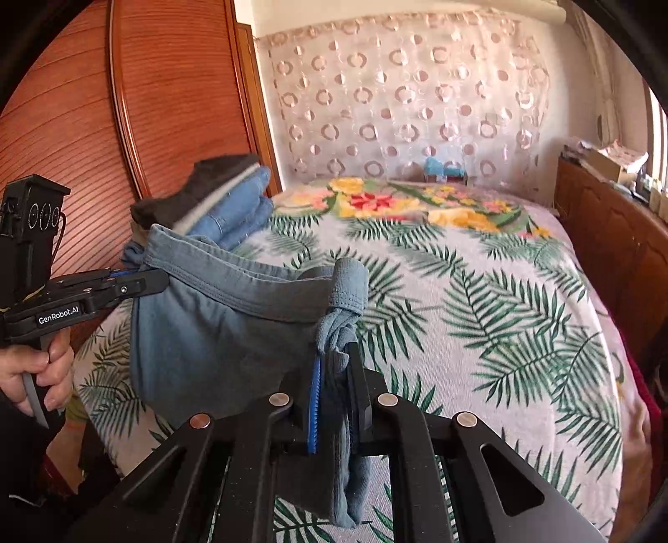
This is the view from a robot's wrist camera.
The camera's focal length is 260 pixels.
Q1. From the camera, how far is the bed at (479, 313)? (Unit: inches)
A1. 9.8 inches

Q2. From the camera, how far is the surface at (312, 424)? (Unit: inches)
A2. 2.8 inches

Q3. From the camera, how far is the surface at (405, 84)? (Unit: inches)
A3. 57.9 inches

